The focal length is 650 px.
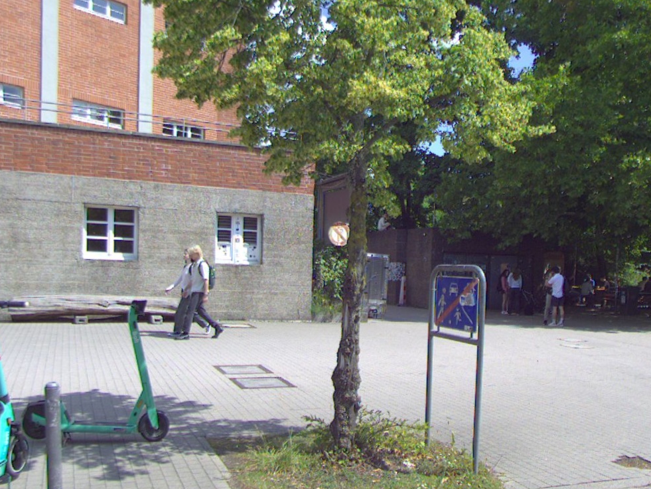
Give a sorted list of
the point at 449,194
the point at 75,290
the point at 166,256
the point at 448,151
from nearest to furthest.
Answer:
1. the point at 448,151
2. the point at 75,290
3. the point at 166,256
4. the point at 449,194

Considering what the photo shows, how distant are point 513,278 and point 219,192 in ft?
42.0

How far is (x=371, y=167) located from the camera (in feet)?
19.0

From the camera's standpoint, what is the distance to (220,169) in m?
16.0

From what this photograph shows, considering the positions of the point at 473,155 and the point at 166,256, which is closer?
the point at 473,155

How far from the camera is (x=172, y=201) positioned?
15.5m

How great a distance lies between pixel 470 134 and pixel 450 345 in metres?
7.35

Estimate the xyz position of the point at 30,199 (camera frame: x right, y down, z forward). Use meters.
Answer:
(-6.32, -0.91, 14.43)

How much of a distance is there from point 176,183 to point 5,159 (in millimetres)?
3547

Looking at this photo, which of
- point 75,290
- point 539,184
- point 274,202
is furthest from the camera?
point 539,184

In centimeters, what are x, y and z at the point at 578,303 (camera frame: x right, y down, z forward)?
(1083, 242, 2739)

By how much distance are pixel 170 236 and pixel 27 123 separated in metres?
3.72

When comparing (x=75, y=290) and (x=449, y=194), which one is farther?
(x=449, y=194)

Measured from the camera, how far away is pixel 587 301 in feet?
92.5

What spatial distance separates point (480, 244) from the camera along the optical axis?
2728cm

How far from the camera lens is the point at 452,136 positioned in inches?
235

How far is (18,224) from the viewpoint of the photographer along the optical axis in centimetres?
1436

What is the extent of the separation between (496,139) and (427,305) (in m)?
1.43

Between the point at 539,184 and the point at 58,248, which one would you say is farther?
the point at 539,184

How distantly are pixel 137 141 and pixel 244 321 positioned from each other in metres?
4.64

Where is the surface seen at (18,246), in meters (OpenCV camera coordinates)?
(-6.55, 0.05, 14.31)

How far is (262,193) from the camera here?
16.3 m

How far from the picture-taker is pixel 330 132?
19.8 ft
